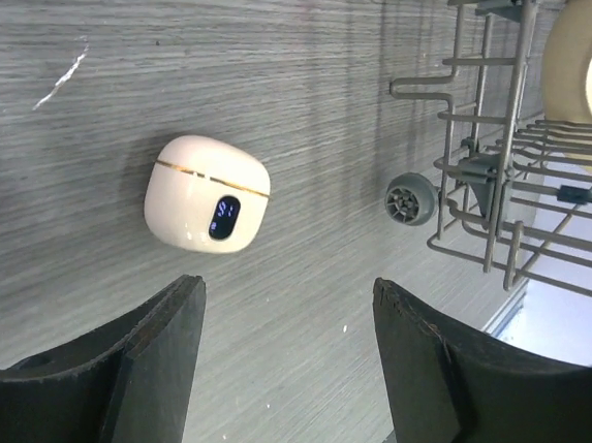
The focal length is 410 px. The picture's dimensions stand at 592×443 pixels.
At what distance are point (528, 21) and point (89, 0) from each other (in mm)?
182

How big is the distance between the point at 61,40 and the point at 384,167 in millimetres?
207

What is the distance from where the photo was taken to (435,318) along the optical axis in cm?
9.9

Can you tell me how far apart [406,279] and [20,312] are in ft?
0.967

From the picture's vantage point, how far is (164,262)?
0.174 m

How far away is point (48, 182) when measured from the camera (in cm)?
13.4

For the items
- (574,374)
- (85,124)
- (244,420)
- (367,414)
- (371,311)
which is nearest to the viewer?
(574,374)

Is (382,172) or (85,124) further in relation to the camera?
(382,172)

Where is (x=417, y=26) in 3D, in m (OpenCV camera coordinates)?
(0.080, -0.128, 0.268)

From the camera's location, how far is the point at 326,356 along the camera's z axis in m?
0.293

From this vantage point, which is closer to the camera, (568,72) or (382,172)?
(382,172)

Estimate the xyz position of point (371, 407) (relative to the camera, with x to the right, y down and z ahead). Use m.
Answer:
(0.071, 0.175, 0.375)

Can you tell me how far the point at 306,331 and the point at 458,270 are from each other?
25.7 cm

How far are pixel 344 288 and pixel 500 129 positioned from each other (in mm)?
226

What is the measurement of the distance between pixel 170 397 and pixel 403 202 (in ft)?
0.665

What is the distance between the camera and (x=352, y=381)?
1.097 ft

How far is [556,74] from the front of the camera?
0.352m

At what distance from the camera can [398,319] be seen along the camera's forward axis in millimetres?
111

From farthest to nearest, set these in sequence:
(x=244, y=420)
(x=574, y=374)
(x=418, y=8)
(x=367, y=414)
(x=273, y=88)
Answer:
(x=367, y=414) → (x=418, y=8) → (x=244, y=420) → (x=273, y=88) → (x=574, y=374)

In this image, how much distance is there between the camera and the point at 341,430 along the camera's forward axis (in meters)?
0.342

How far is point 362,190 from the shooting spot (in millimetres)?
270

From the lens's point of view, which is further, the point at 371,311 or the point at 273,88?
the point at 371,311

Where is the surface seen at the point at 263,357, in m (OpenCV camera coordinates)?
(-0.019, 0.081, 0.239)
